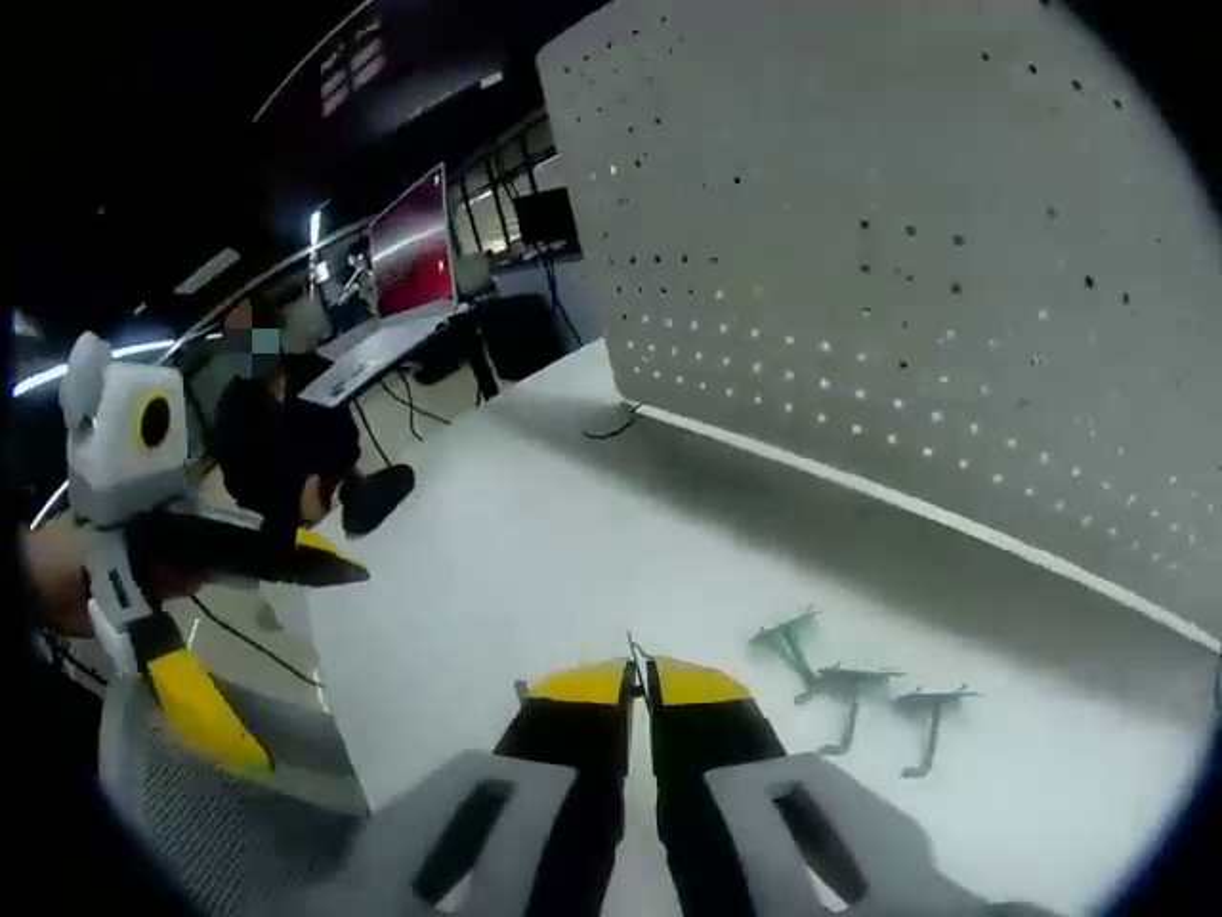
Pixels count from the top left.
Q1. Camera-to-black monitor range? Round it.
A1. 93 inches

